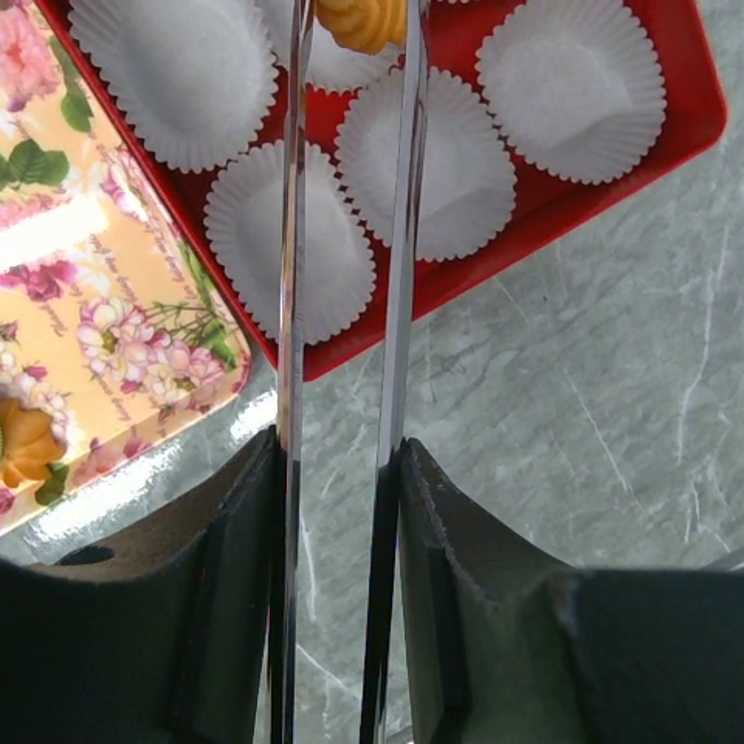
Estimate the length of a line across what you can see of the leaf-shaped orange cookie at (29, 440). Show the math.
True size ≈ 3.3 cm
Endpoints: (28, 410), (31, 479)
Size in pixels = √((31 − 28)² + (479 − 410)²) = 69 px
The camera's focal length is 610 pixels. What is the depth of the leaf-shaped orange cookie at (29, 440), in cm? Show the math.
Distance from the camera = focal length × true size ÷ size in pixels = 610 × 3.3 ÷ 69 = 29.2 cm
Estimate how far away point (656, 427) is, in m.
0.336
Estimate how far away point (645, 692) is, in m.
0.029
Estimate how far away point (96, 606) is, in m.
0.047
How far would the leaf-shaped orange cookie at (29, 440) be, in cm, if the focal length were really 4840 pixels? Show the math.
Distance from the camera = focal length × true size ÷ size in pixels = 4840 × 3.3 ÷ 69 = 231.5 cm
